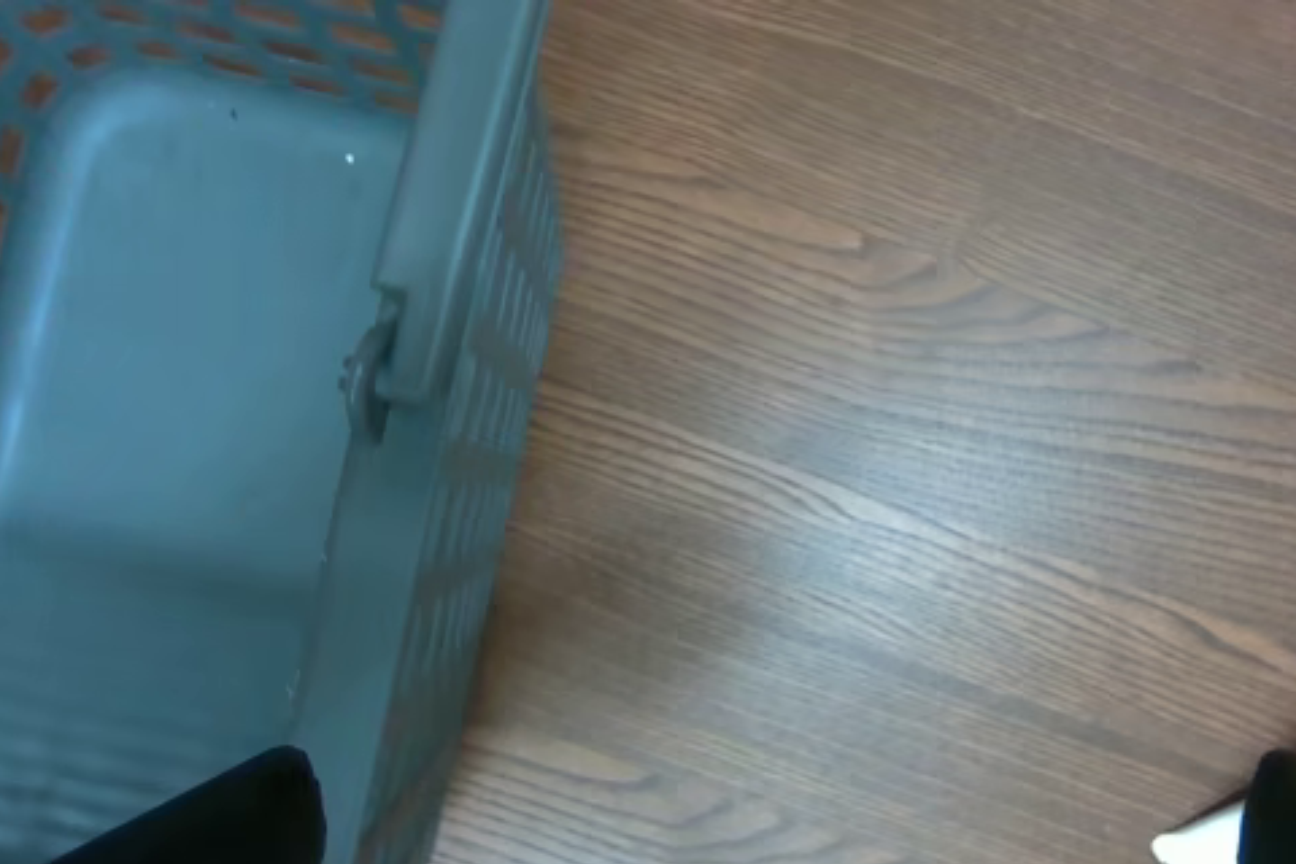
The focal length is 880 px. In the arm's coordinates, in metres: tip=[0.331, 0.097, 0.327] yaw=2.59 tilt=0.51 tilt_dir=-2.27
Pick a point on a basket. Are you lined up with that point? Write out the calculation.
Basket: at (233, 233)
Going straight down, the gripper lands at: (708, 587)
Error right in the image ≈ -0.223 m
Error up in the image ≈ 0.164 m
Image right, in the arm's axes = (cos(yaw), sin(yaw)) = (cos(2.59), sin(2.59)) = (-0.852, 0.524)
Image up, in the arm's axes = (-sin(yaw), cos(yaw)) = (-0.524, -0.852)
Move = error right · image right + error up · image up = -0.223 · (-0.852, 0.524) + 0.164 · (-0.524, -0.852) = (0.104, -0.257) m
Goal = tip + move = (0.331, 0.097) + (0.104, -0.257) = (0.435, -0.160) m
Distance to move = √(0.104² + (-0.257)²) = 0.277 m
Lined up (within 0.02 m)? 0.277 ≥ 0.02, so no
